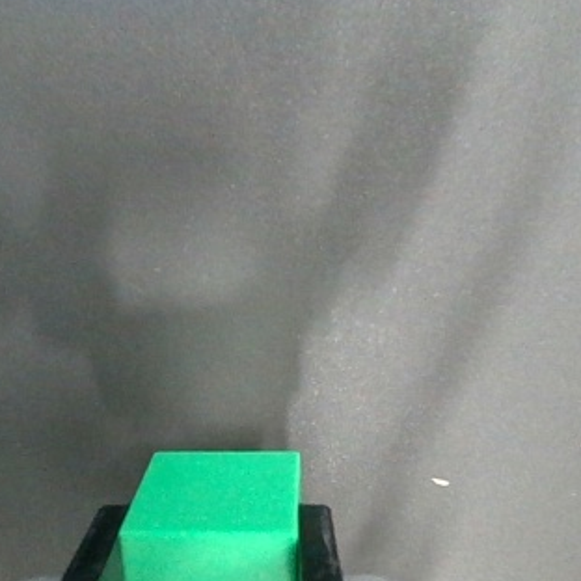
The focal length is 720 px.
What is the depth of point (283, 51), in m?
0.164
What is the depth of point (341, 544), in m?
0.214
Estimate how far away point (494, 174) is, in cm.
17.5
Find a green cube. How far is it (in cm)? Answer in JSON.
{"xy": [211, 529], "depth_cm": 14.0}
